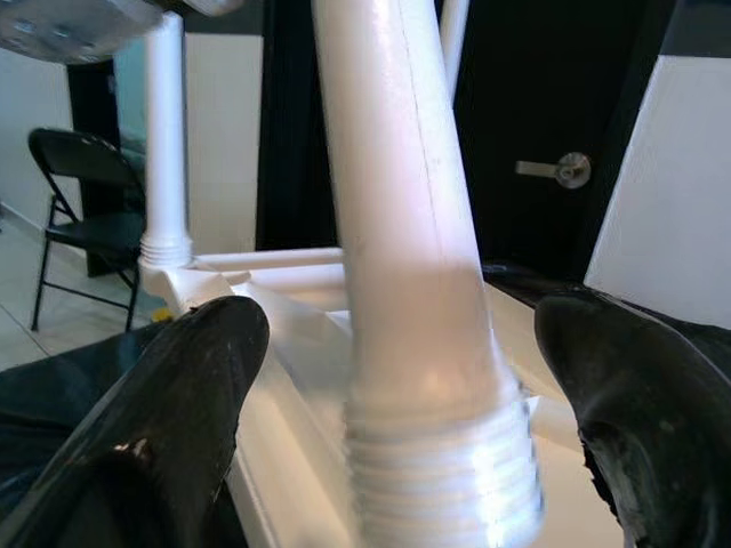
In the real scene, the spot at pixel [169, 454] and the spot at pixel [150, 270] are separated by 18.9 inches, point to point.
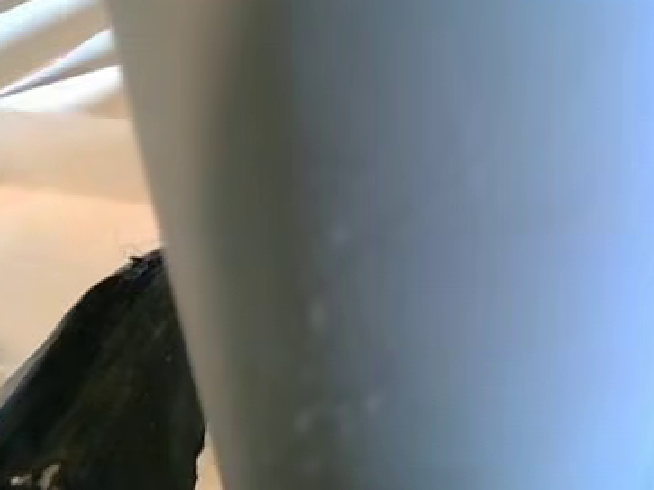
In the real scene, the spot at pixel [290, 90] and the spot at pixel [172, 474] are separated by 1.7 inches, point to point.
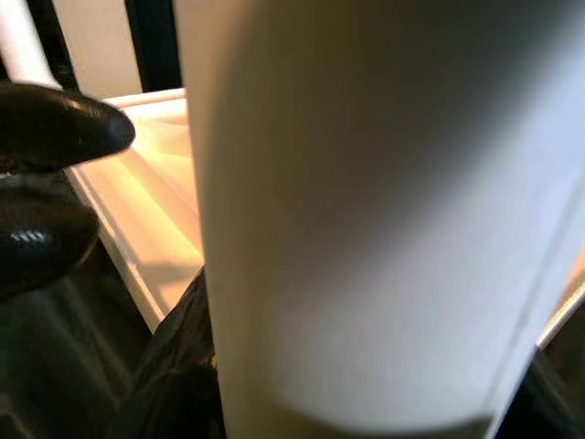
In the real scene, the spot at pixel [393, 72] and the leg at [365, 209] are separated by 0.6 inches, point to point.
